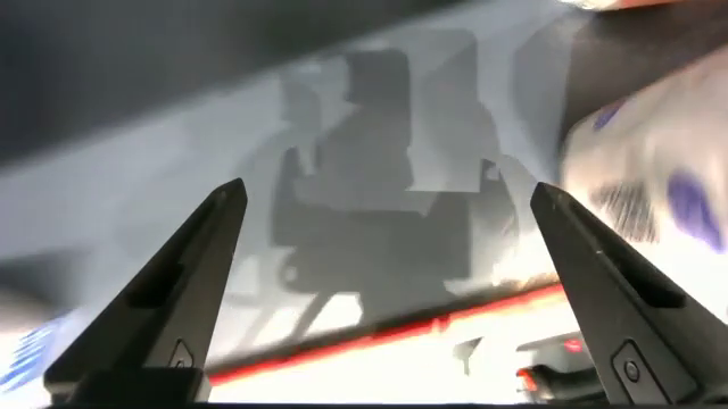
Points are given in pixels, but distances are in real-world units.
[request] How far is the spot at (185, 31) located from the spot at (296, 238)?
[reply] Just about 13.0 cm.
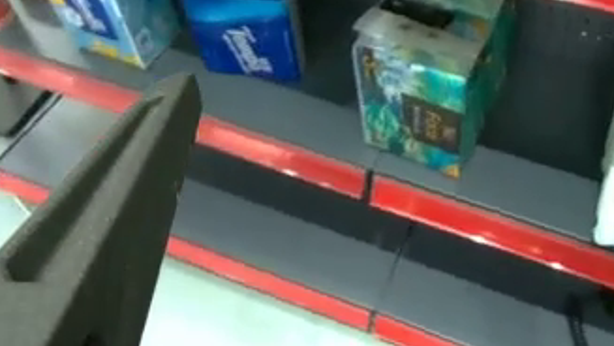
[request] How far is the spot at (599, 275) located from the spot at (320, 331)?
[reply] Just about 63.4 cm.
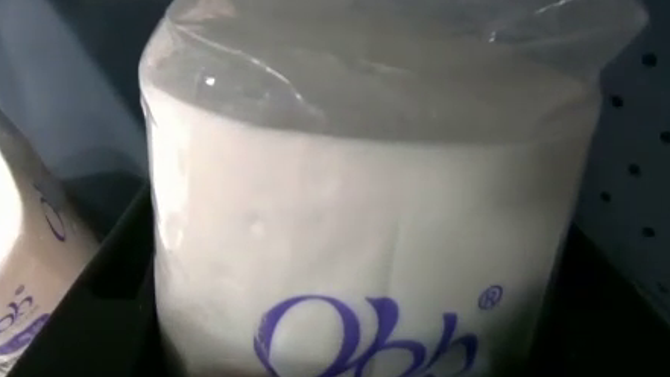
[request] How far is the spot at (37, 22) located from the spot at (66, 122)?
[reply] Just about 14.0 cm.
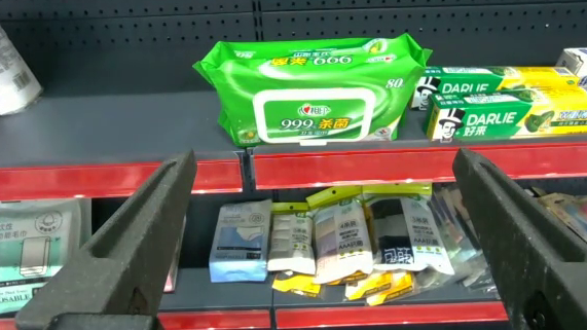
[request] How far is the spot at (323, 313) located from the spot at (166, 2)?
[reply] Just about 63.5 cm.
